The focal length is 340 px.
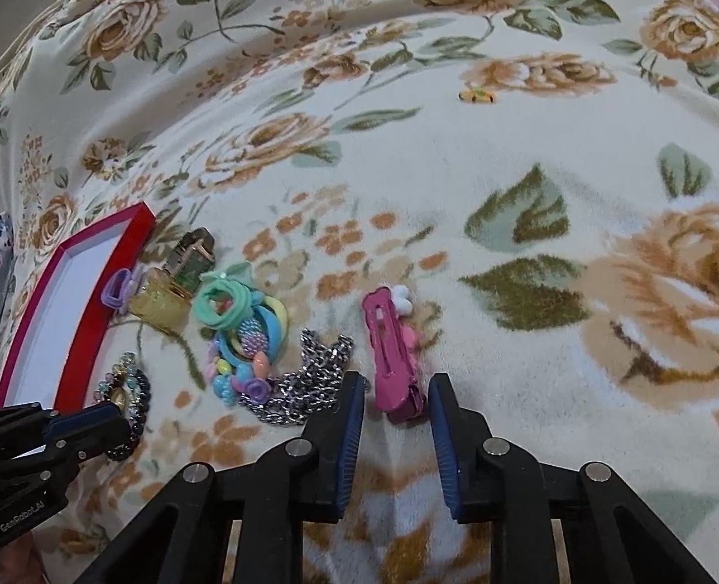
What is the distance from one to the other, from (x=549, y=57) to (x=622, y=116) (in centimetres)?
14.1

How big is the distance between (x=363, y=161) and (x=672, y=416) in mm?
230

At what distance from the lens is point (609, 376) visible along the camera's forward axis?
0.312ft

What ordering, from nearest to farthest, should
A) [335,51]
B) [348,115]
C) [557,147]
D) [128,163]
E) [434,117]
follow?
[557,147] → [434,117] → [348,115] → [335,51] → [128,163]

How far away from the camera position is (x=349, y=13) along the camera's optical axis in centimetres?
38.1

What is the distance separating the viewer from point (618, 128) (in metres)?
0.170

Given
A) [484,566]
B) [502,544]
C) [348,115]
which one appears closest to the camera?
[502,544]

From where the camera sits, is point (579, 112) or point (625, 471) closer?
point (625, 471)

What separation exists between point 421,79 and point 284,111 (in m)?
0.150

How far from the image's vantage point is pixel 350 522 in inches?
3.84

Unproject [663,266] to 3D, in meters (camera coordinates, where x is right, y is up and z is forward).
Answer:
(0.137, 0.012, 0.110)

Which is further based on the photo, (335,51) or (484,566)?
(335,51)

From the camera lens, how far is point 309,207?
0.218m

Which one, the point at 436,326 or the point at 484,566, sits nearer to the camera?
the point at 484,566

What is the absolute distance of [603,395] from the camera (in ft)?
0.304

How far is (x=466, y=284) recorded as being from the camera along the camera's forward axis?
0.144 metres

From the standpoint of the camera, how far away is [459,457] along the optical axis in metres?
0.073

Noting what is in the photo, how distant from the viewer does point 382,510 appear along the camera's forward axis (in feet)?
0.320

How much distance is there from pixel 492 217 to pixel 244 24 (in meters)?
0.498

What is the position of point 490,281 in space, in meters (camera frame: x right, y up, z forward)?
(0.056, 0.005, 0.140)

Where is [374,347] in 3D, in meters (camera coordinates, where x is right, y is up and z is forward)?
(0.006, -0.022, 0.135)

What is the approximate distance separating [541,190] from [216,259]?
0.212 meters

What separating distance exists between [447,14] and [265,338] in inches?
19.56
